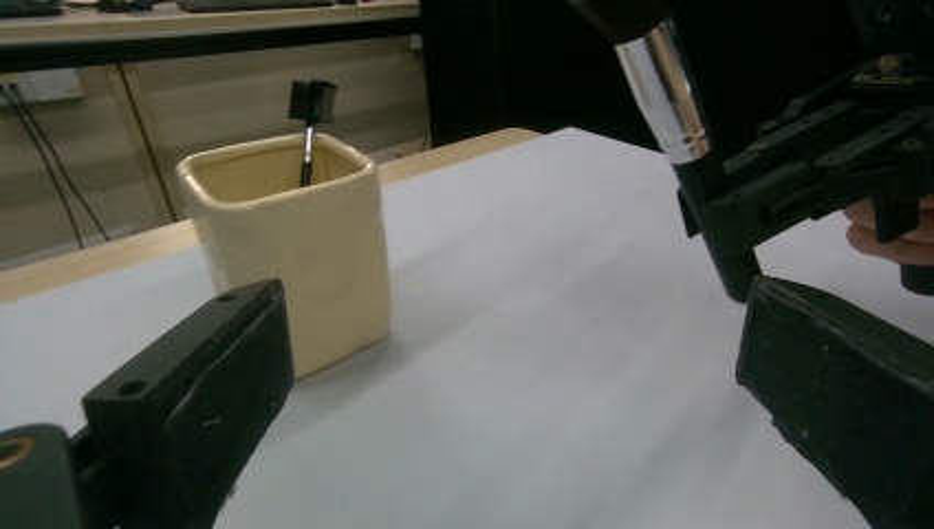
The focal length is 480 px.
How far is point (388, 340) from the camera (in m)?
0.289
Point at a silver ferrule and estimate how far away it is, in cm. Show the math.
Position in the image: (650, 58)
Edges: (643, 37), (689, 161)
Apparent span = √((689 - 643)² + (161 - 37)²) = 132 px
Physical span ≈ 4.8 cm
Depth = focal length · physical span / apparent span = 480 · 4.8 / 132 = 17.5 cm
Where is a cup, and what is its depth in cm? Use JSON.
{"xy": [280, 230], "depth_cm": 20.9}
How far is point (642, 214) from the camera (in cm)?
43.4
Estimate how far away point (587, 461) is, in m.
0.221
